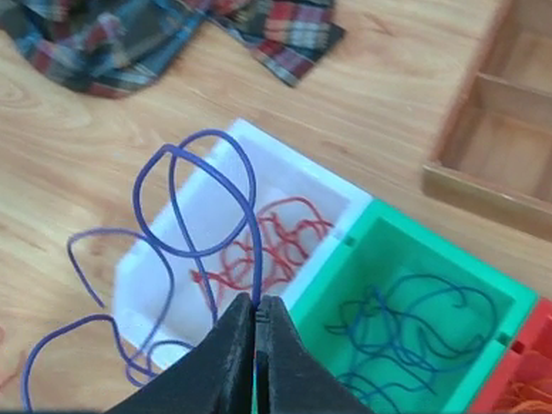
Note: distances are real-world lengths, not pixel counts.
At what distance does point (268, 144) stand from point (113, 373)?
220 millimetres

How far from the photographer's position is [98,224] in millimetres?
540

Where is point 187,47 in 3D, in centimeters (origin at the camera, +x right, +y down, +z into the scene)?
(-8.5, -15.3, 59.6)

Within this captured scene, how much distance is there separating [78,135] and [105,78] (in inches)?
2.33

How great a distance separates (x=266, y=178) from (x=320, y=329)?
126mm

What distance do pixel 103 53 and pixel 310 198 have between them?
262 millimetres

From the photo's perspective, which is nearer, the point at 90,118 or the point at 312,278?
the point at 312,278

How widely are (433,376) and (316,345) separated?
8.5 centimetres

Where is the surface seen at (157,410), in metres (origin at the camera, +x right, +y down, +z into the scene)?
(-0.015, 0.026, 0.078)

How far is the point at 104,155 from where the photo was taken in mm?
568

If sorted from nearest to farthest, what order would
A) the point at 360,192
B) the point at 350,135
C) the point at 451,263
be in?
the point at 451,263 → the point at 360,192 → the point at 350,135

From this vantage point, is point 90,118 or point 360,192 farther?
point 90,118

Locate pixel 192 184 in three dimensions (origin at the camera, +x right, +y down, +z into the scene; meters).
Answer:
(-0.060, -0.016, 0.445)

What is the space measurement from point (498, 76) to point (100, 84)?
0.36 meters

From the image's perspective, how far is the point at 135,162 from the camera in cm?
55.7

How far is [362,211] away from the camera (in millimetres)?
409

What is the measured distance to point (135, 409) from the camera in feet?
0.26

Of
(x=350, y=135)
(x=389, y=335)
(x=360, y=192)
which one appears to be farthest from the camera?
(x=350, y=135)

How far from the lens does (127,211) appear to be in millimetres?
539

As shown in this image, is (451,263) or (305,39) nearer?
(451,263)

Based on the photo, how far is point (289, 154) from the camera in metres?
0.44

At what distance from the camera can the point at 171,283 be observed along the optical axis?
48.2 centimetres

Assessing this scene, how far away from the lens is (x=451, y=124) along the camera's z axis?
1.491 ft
